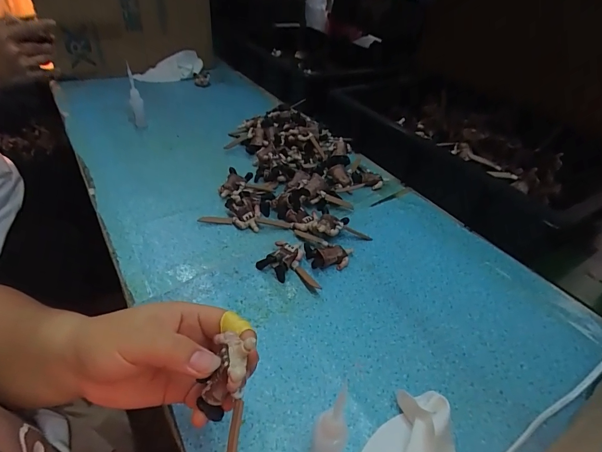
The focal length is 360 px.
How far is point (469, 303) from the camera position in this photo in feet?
1.328

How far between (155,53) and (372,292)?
2.928ft

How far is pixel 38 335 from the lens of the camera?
10.22 inches

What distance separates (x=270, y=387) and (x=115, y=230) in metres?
0.286

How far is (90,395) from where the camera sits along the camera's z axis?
24.1 centimetres

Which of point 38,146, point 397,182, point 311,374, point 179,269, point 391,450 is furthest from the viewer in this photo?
point 38,146

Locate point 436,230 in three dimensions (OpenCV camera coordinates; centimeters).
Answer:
(18.8, 0.6, 49.9)

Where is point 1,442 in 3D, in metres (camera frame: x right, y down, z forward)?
(-0.181, 0.131, 0.217)

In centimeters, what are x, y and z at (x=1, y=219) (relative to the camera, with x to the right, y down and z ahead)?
(-52.8, -1.1, 63.0)

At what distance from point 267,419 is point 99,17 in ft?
3.033

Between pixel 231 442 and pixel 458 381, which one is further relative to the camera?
pixel 458 381

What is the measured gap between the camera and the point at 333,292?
1.327ft

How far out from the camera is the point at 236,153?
0.637 meters

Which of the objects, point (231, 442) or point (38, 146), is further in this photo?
point (38, 146)

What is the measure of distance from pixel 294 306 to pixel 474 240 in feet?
0.909

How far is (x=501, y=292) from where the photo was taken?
1.386ft

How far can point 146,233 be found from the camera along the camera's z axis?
45.8cm

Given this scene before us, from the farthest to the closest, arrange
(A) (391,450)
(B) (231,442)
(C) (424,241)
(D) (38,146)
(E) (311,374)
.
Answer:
(D) (38,146) > (C) (424,241) > (E) (311,374) > (A) (391,450) > (B) (231,442)

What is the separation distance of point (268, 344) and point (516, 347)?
0.253 meters

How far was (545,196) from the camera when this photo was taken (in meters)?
0.515

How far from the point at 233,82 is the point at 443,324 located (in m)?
0.815

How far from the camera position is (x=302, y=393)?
314mm
